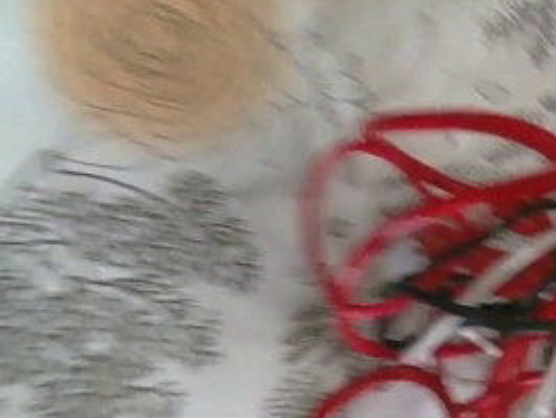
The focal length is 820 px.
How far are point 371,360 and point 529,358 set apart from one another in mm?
29

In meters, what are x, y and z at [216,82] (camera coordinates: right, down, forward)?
(-0.011, -0.022, 0.151)

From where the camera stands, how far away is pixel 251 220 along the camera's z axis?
0.148m

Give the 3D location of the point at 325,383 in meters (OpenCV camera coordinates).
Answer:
(0.009, 0.032, 0.146)

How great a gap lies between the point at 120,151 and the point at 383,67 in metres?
0.055

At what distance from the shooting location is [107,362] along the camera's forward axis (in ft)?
0.441

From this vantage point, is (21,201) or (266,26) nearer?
(21,201)

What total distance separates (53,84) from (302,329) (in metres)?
0.059

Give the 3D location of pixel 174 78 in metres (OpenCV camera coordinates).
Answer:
(-0.018, -0.022, 0.148)

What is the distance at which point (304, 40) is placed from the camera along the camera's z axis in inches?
6.25

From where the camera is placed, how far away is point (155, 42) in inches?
5.85

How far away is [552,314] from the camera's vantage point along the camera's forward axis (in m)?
0.139

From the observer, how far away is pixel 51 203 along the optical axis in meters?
0.137

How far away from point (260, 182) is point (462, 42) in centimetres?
5.6

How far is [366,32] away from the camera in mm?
164

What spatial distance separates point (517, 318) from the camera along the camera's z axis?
140 millimetres

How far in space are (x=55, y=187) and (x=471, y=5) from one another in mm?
94

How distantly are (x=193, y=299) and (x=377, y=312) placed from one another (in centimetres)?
3.4

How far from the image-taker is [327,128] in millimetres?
157
